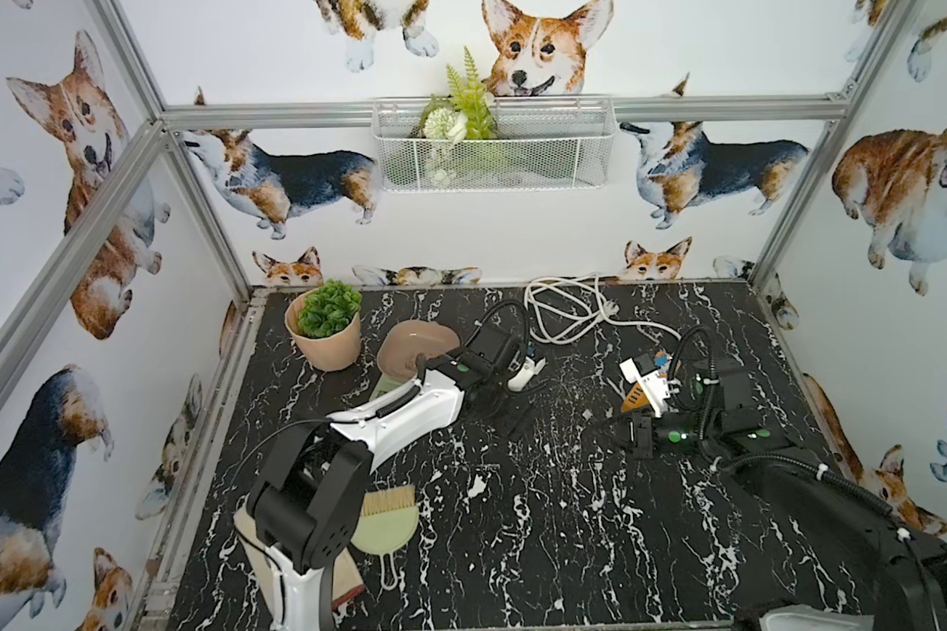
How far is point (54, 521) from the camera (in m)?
0.700
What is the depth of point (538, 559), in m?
0.859
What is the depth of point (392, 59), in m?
0.888
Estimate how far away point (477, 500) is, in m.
0.921
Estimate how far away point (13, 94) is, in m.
0.653
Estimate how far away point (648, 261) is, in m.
1.249
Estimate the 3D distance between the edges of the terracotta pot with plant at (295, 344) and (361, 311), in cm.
13.5
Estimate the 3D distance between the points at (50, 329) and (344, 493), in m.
0.457
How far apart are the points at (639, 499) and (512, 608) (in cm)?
28.1
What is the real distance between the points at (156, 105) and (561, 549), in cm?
98.9
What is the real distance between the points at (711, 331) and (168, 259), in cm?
106.6
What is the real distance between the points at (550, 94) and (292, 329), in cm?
63.7
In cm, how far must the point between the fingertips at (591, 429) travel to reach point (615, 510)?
18.4
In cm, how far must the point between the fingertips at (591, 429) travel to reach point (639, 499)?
20.1
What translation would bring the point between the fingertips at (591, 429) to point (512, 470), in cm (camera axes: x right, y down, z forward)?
-11.1, 9.7, 13.8
